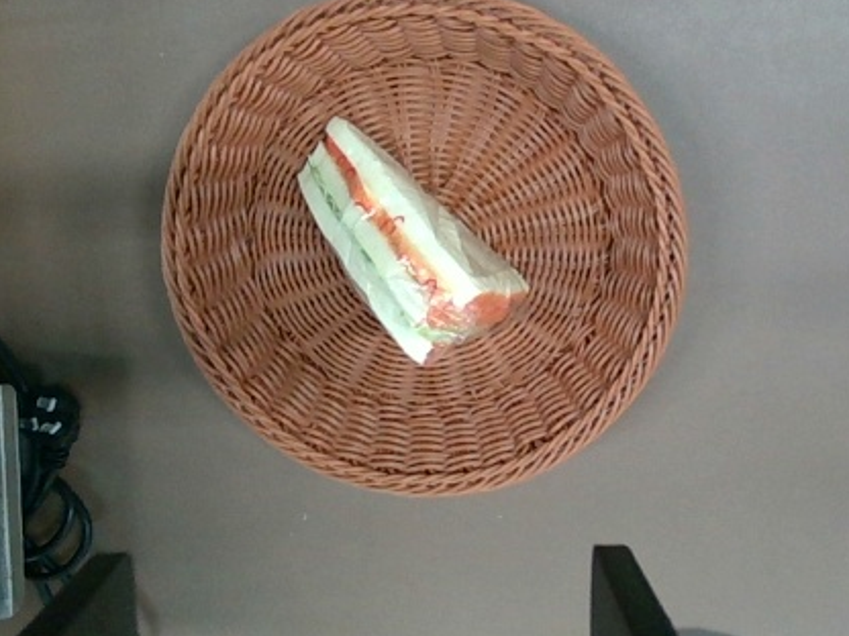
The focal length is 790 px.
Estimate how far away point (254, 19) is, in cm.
47.2
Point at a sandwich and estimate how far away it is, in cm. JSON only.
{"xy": [407, 241], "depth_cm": 39.6}
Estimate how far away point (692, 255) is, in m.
0.50
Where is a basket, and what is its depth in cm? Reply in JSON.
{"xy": [223, 145], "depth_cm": 44.5}
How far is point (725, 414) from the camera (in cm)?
52.6
